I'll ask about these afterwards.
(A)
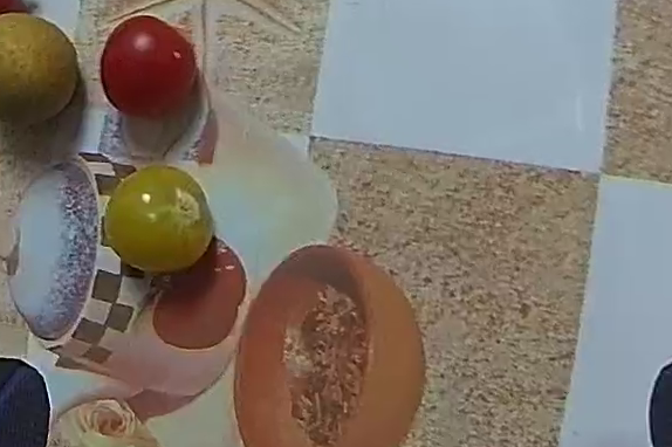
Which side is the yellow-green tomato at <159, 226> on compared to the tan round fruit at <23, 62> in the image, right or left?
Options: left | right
right
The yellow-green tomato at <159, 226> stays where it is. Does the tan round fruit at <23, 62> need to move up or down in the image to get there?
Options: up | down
down
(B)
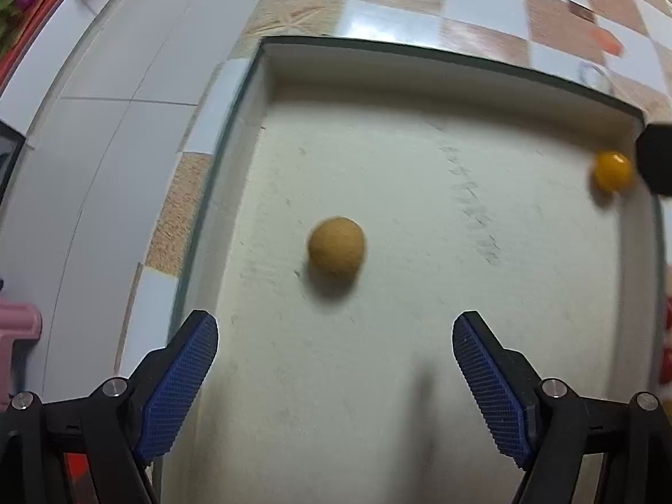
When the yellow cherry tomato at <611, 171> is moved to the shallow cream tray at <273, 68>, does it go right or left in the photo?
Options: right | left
left
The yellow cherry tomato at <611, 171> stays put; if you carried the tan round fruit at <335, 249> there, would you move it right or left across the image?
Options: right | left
right
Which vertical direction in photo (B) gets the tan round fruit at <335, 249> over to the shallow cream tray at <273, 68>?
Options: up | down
up
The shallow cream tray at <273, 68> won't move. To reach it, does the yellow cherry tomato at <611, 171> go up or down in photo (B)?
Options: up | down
up
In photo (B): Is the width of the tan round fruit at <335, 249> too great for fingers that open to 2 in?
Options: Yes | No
No
